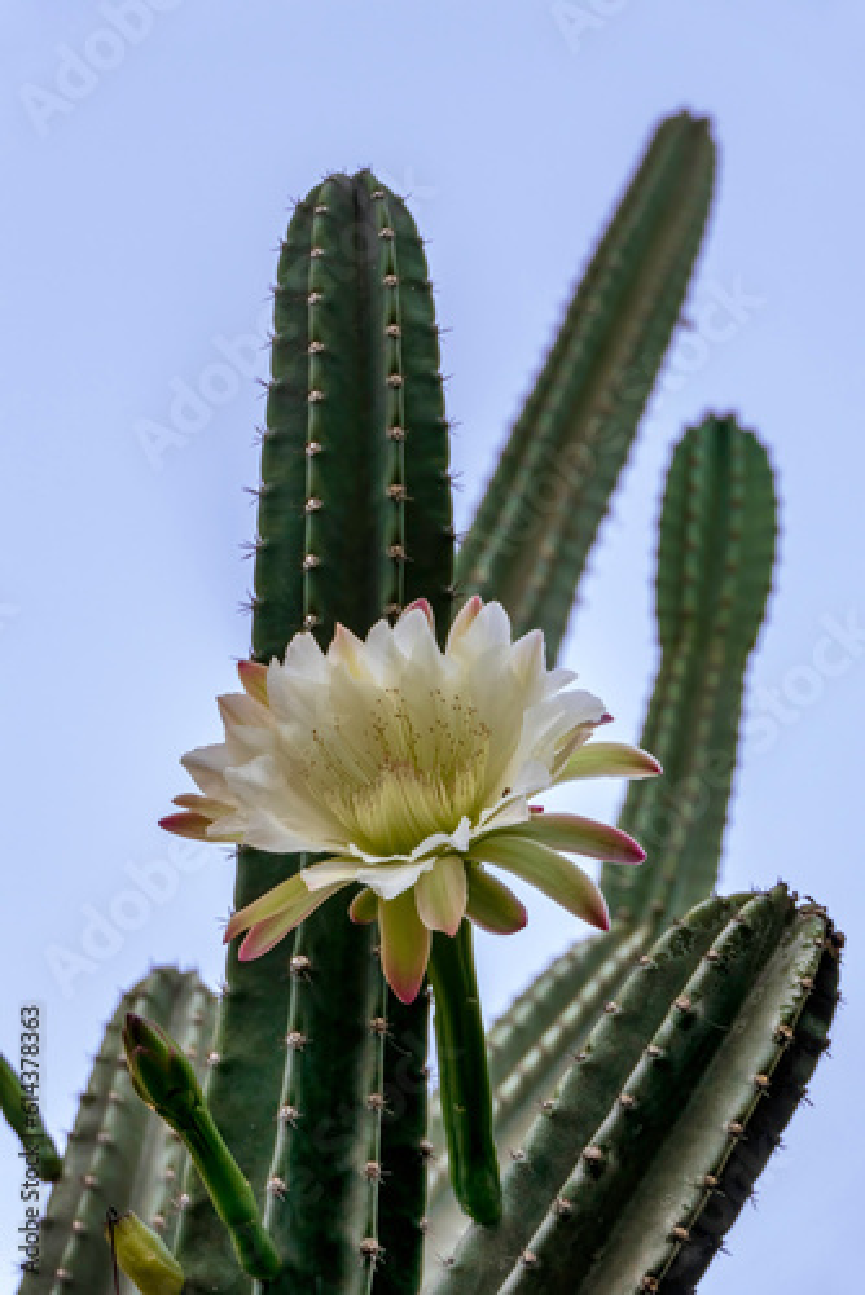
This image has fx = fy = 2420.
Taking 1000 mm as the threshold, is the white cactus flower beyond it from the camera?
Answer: nope
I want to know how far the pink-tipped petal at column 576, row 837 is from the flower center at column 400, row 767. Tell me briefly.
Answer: roughly 55 mm
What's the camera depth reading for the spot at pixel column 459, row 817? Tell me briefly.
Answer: 712 mm or so.
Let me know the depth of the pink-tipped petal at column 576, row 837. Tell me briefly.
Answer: Maybe 703 mm.
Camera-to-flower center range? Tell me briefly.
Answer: That's 708 mm.
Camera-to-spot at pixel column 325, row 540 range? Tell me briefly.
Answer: Roughly 802 mm from the viewpoint.
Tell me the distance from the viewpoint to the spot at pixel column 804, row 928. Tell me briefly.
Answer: 781 mm from the camera.
